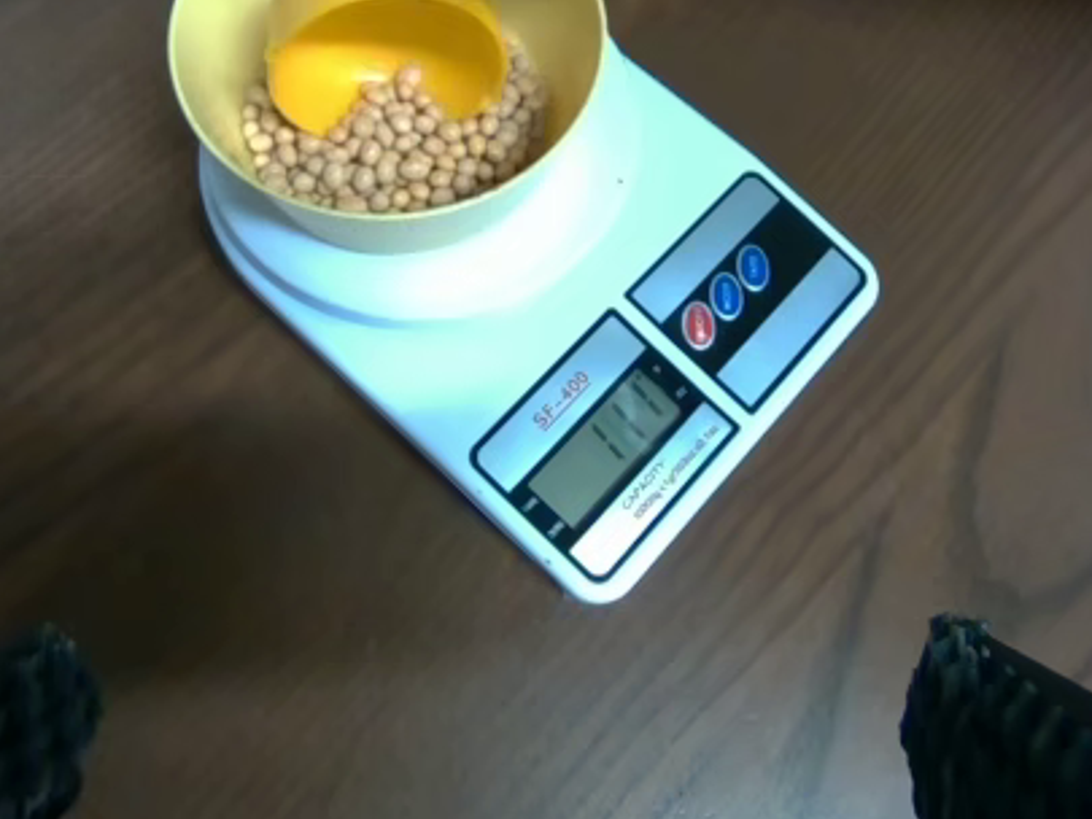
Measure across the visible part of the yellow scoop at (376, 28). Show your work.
Real span ≈ 6.2 cm
Edge pixels: (266, 41), (491, 15)
Span in the image = √((491 − 266)² + (41 − 15)²) = 226 px
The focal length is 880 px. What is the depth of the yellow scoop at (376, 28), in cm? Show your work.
Distance from the camera = focal length × real span / span in the image = 880 × 6.2 / 226 = 24.1 cm
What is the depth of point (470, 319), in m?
0.269
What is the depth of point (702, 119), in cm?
30.7
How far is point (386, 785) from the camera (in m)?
0.244
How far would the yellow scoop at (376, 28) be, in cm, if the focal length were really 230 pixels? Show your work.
Distance from the camera = focal length × real span / span in the image = 230 × 6.2 / 226 = 6.3 cm
